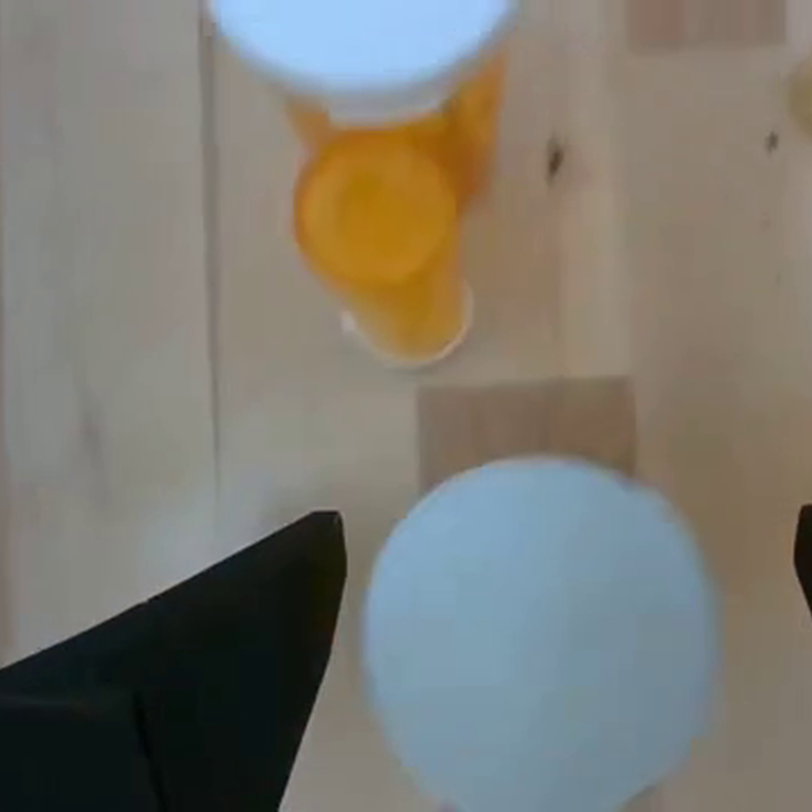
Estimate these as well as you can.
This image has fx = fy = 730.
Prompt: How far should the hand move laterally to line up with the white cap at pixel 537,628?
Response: 0.2 in left.

